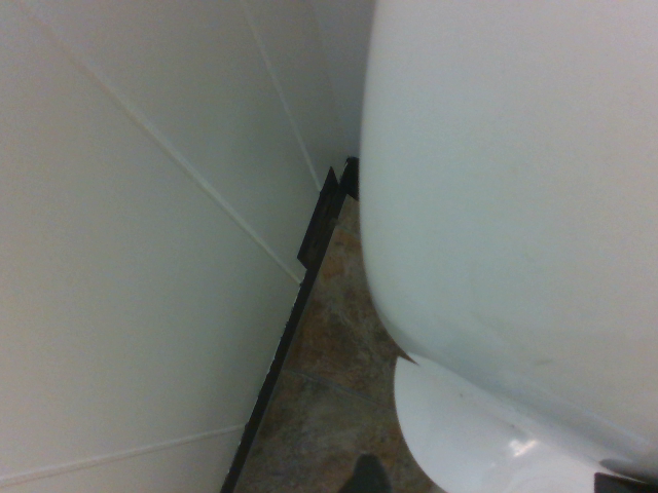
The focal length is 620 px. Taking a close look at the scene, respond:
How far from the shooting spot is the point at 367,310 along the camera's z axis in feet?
2.830

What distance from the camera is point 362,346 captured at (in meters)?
0.852

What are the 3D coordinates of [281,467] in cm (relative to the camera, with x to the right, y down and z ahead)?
(-6.5, 30.0, 82.6)

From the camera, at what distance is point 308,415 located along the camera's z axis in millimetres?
838

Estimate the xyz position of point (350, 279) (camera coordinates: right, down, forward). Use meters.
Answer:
(0.028, 0.055, 0.877)

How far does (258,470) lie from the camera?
82.8 centimetres

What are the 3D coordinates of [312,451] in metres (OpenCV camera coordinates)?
(-0.024, 0.279, 0.827)

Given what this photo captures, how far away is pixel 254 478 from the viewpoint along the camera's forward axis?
2.712ft

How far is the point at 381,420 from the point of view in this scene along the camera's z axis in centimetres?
82.7

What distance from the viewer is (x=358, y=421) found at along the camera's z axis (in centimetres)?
83.0

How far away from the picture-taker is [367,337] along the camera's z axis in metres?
0.855

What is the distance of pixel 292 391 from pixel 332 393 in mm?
55

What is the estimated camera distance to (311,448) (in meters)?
0.828
